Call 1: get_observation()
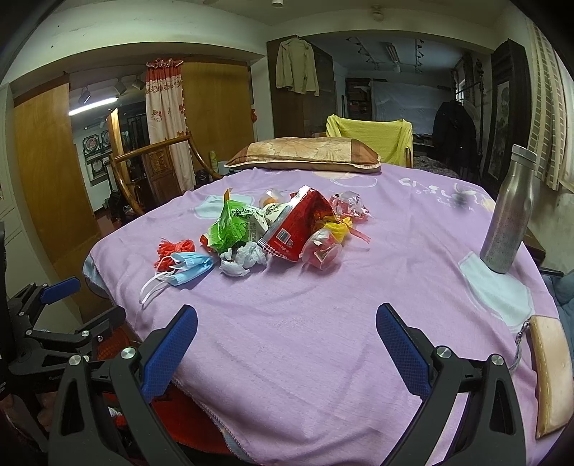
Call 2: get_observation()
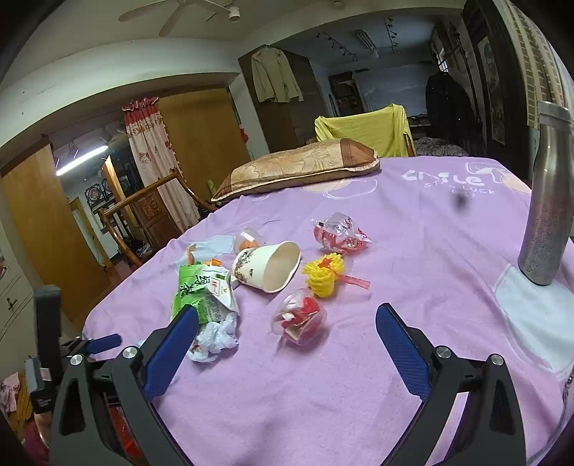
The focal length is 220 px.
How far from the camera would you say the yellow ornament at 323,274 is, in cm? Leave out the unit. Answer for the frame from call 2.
24.3

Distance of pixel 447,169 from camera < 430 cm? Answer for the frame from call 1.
Yes.

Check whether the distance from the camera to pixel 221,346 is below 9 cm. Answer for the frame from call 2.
No.

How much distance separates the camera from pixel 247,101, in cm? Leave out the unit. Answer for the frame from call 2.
226.2

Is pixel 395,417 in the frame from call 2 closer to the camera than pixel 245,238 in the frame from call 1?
Yes.

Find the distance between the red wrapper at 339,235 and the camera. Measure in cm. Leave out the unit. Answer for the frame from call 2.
28.4

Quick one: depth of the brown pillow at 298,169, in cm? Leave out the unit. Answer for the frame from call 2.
68.5

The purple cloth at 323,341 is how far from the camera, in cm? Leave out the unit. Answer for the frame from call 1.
20.2

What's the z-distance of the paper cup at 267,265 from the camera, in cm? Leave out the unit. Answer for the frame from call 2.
28.1

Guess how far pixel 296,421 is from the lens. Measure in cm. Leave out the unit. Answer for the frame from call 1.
12.9

